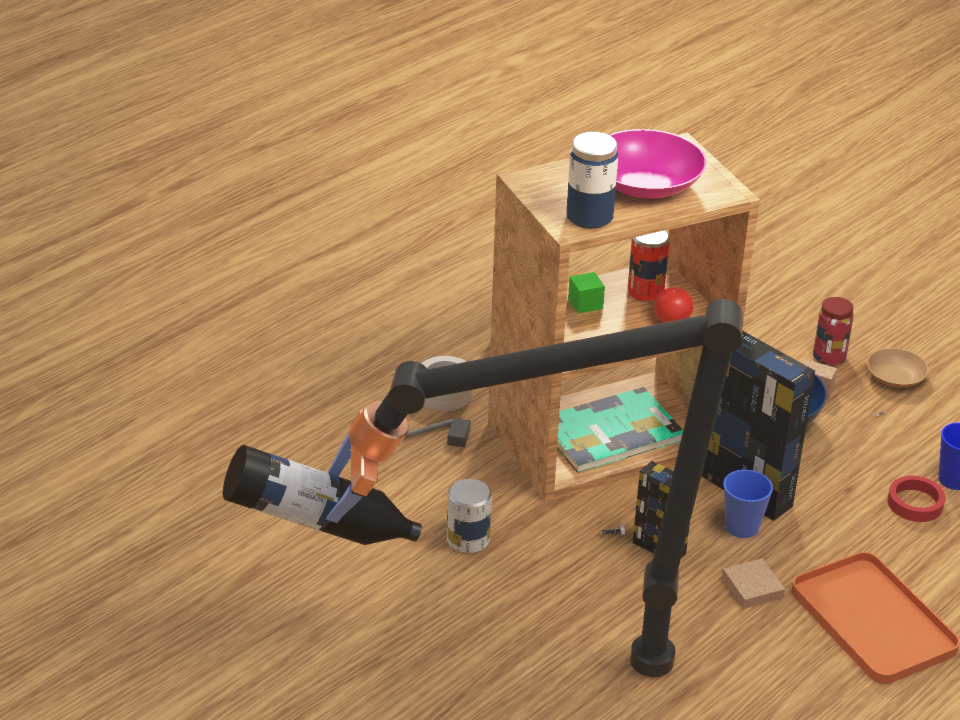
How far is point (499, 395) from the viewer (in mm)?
3353

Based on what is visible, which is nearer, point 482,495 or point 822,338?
point 482,495

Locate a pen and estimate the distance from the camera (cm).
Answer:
[429,428], 341.0 cm

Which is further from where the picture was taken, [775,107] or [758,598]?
[775,107]

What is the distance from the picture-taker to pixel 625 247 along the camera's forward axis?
3.93 meters

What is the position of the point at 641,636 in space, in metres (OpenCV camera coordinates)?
(0.257, 0.441, 2.955)

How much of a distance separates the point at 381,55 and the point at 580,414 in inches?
60.47

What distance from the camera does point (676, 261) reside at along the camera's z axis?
11.039 ft

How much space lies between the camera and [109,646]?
2957 millimetres

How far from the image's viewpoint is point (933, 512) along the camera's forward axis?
3.24 m

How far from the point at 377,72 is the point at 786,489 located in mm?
1795

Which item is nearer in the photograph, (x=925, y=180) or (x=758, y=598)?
(x=758, y=598)

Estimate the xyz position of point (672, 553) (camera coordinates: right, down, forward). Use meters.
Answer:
(0.289, 0.291, 2.789)

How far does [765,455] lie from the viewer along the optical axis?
3.18 metres

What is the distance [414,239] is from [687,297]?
903 mm

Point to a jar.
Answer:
(833, 331)

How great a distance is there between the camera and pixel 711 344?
254.3 cm

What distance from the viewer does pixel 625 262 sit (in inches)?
153.06

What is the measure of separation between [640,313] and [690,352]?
0.617 ft
